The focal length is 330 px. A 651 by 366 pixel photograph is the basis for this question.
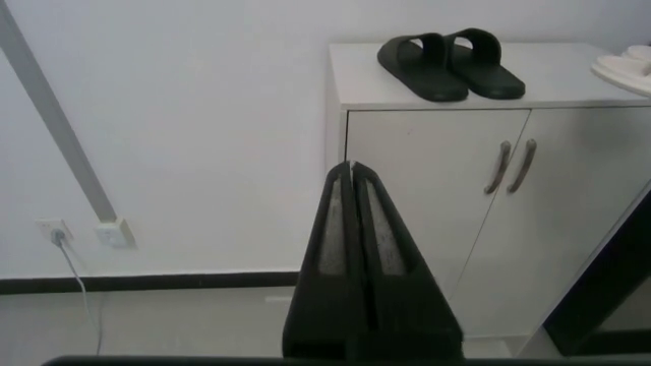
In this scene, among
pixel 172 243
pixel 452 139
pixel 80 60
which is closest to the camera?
pixel 452 139

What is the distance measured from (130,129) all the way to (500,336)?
1034 mm

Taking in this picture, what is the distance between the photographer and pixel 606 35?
0.683m

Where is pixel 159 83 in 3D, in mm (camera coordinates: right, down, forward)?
(-330, -209, 664)

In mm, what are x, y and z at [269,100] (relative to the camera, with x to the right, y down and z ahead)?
(-114, -185, 700)

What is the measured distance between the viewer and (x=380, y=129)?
1.423ft

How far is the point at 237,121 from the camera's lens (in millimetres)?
723

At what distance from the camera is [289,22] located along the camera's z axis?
0.617 metres

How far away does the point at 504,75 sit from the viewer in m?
0.457

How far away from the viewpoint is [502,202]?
54.1 cm

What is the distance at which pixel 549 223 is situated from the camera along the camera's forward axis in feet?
1.905

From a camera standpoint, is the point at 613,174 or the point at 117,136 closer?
the point at 613,174

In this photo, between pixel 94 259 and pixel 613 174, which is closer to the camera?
pixel 613 174

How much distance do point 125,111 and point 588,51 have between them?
0.946 metres

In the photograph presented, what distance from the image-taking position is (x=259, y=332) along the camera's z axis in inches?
38.03

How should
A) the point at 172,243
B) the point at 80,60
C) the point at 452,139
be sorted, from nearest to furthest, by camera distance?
the point at 452,139, the point at 80,60, the point at 172,243

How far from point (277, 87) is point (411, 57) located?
292 millimetres

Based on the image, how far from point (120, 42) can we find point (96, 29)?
1.66 inches

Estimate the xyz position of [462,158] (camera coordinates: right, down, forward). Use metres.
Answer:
(0.203, -0.043, 0.477)

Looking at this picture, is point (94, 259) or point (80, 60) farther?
point (94, 259)

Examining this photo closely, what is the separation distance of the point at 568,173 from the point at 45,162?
105.2cm

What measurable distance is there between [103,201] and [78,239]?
0.182 metres

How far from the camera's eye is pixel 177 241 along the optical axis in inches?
36.38
